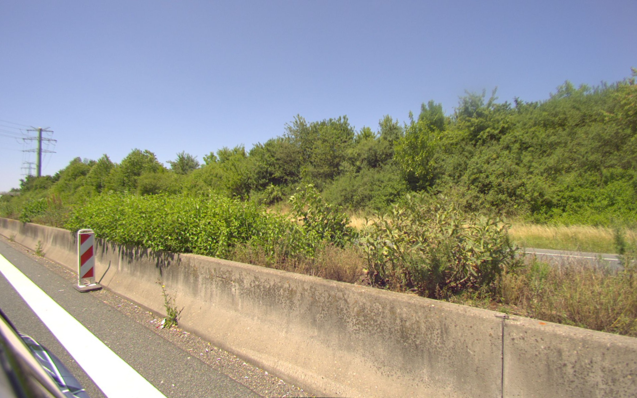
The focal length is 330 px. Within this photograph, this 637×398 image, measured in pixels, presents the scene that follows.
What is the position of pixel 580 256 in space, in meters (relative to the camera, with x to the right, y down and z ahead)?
(2.28, 0.49, 2.83)

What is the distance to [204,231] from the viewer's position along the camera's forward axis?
171 inches

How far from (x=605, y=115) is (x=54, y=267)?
2852 centimetres

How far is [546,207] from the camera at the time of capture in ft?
65.3

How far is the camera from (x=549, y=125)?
78.2ft

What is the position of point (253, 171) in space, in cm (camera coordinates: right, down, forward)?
(-748, -313, 4123)

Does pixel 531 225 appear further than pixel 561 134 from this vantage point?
No

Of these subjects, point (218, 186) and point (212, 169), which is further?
point (212, 169)

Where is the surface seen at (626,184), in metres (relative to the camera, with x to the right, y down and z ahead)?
(17.16, -0.71, 18.16)

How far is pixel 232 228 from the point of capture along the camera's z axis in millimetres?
4646

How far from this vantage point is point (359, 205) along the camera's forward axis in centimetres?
2868

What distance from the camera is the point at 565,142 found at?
22.2 metres

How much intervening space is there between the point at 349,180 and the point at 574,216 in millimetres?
17034

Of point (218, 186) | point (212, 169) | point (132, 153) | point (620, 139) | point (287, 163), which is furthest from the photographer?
point (132, 153)

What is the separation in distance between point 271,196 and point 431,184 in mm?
19085

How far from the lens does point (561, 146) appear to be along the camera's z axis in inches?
885

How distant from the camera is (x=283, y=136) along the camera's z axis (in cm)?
3954

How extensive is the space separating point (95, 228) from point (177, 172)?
213ft

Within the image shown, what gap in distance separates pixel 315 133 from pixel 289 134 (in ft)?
12.8

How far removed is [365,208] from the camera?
28.6 m

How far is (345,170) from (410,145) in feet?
23.8

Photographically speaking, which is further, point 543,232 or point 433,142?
point 433,142

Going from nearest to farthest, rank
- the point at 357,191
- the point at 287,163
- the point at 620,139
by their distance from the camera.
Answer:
the point at 620,139
the point at 357,191
the point at 287,163
